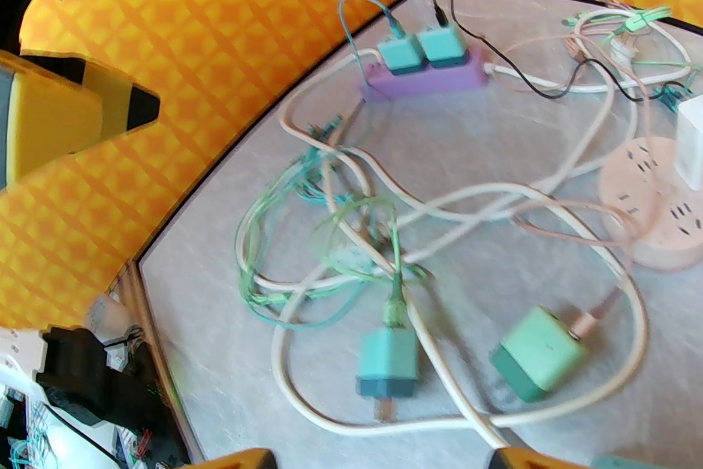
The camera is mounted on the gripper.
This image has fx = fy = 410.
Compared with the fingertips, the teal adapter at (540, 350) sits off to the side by ninety millimetres right.
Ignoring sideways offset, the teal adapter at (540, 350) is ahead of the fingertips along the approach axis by one hundred one millimetres.
